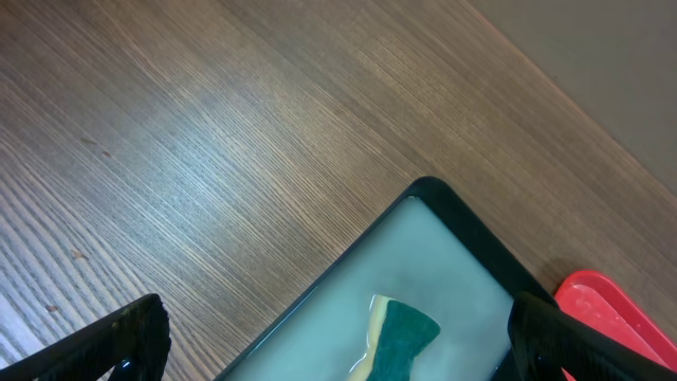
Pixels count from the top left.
<question>Estimate the distance from the camera to the spot at pixel <520, 67>. [cm]</question>
<answer>45.7 centimetres</answer>
<question>What's the z-distance of the spot at pixel <573, 42> from the camera, in cm?</question>
<answer>41.4 centimetres</answer>
<question>Now determine: the spot at pixel <554, 35> or the spot at pixel <318, 280>, which is farther from the camera?</question>
<answer>the spot at pixel <554, 35></answer>
